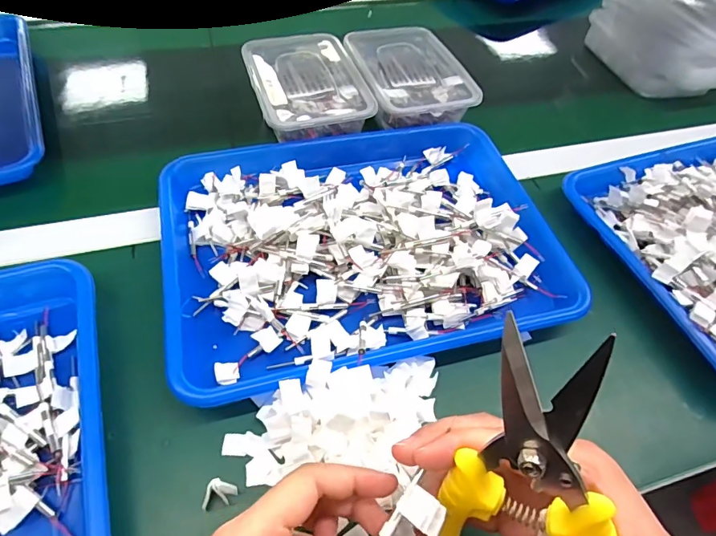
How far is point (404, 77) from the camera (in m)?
0.505
